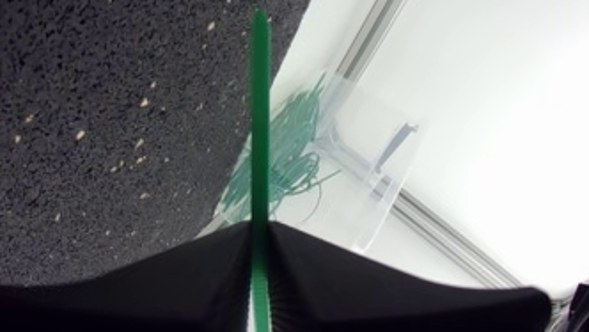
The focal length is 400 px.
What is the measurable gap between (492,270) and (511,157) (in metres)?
0.291

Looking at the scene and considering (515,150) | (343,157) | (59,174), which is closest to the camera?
(59,174)

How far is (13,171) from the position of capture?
0.407ft

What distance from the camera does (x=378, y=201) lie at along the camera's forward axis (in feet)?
1.421

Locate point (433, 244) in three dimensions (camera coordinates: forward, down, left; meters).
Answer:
(0.849, 0.177, -0.309)

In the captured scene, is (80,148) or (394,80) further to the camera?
(394,80)

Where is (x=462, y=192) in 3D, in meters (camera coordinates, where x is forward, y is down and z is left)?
(0.782, 0.060, -0.345)

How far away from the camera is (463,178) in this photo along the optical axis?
0.761 m

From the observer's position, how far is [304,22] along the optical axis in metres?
0.362

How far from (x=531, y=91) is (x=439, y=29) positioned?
0.193m

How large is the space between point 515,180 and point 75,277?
0.737m

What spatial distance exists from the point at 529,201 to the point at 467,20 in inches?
14.93

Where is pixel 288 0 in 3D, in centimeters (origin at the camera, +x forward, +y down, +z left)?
(25.1, -10.9, 0.3)

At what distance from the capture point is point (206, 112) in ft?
0.862

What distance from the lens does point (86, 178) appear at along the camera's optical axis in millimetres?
178

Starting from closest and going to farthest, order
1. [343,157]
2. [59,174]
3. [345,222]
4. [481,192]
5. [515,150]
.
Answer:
[59,174] < [345,222] < [343,157] < [515,150] < [481,192]

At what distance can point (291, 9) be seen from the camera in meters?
0.266

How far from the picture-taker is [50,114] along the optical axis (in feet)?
0.409

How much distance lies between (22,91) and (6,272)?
111 mm

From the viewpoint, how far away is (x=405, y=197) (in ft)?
2.764

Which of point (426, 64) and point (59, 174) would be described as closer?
point (59, 174)

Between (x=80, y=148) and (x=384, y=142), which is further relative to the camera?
(x=384, y=142)

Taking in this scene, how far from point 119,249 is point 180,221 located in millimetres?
108
